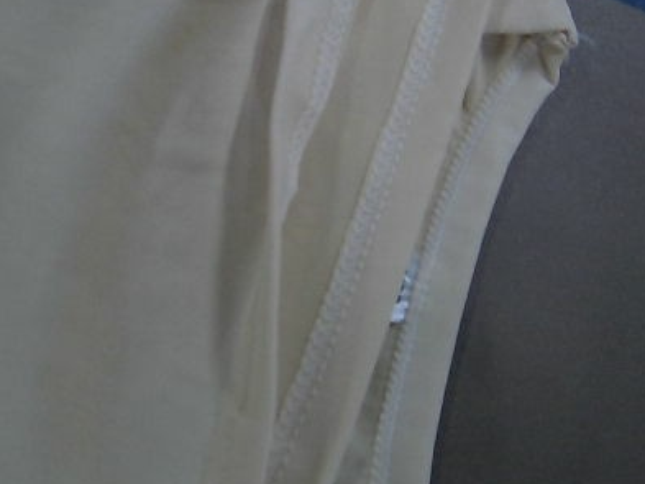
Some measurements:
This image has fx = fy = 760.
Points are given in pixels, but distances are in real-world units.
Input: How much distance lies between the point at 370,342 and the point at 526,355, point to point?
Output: 0.045 m.
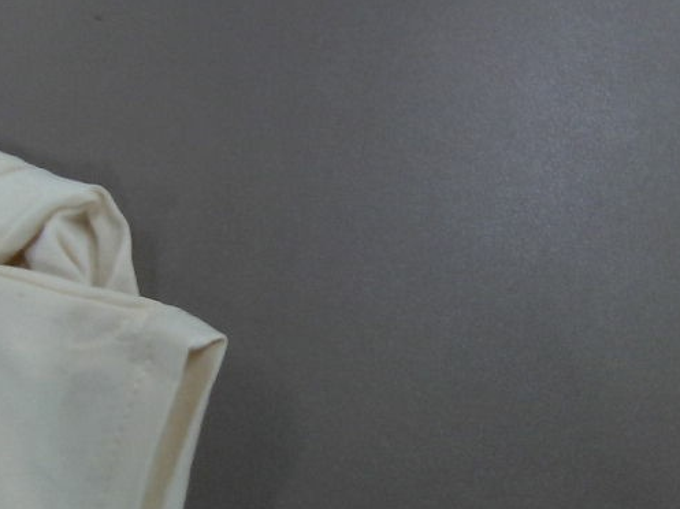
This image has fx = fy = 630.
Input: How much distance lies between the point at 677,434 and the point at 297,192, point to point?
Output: 0.140 m.
